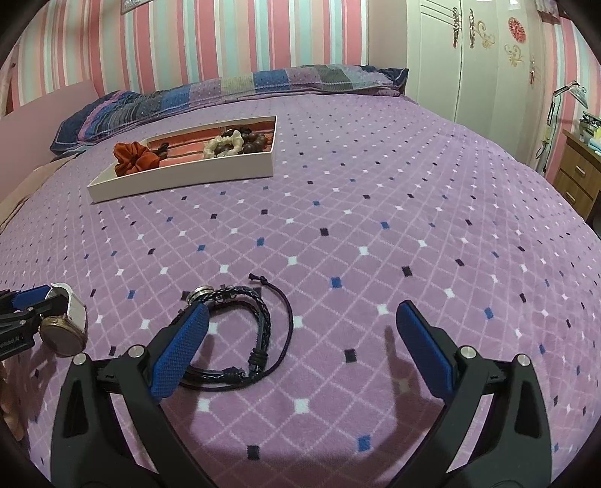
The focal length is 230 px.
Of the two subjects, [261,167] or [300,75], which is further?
[300,75]

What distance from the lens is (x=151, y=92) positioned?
1201 millimetres

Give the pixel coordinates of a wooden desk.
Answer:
[579,176]

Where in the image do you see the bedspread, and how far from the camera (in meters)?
[376,207], 0.221 meters

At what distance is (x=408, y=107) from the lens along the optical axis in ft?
2.539

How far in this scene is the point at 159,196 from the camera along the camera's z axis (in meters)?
0.273

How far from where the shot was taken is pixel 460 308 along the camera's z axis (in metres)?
0.127

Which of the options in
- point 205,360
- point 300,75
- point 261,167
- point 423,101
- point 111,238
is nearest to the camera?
point 205,360

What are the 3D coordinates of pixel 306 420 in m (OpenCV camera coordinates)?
(0.003, 0.088, 0.088)

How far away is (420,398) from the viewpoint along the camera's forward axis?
88mm

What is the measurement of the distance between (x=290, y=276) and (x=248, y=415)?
96mm

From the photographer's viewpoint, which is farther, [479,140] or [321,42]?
[321,42]

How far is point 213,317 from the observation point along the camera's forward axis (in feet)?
0.448

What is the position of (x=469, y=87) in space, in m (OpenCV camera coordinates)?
(1.075, -0.963, 0.926)

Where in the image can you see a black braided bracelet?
[263,327]

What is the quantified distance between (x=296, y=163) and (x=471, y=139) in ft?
1.760

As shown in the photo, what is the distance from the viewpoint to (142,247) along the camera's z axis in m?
0.192

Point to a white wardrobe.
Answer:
[470,56]

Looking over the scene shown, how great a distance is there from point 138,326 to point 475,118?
182.3 cm

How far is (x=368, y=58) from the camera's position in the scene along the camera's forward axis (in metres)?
1.316
